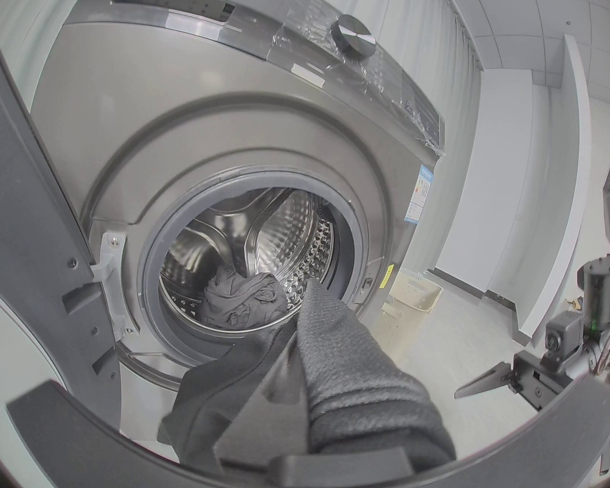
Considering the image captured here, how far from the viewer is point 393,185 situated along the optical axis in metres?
0.283

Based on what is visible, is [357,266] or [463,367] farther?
[463,367]

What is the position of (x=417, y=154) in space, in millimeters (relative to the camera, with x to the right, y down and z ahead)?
(194, -151, 281)

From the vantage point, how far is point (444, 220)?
1779 millimetres

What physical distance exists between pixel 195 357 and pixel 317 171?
0.989ft

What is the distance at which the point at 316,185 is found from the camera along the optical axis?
216 mm

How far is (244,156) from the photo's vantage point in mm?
171

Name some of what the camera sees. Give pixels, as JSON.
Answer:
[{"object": "cloth", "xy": [359, 382]}]

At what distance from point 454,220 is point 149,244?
8.795 feet

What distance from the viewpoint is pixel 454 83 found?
108.9cm

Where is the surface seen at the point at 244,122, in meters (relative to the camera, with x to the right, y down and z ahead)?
(-0.057, -0.111, 0.155)

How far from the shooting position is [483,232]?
1.721 metres

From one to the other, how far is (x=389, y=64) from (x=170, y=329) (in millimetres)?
453

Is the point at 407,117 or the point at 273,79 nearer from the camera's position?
the point at 273,79

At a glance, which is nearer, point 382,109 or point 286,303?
point 382,109

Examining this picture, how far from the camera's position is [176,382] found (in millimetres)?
231

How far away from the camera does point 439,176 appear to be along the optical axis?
1.377 m

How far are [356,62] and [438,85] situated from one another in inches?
62.92
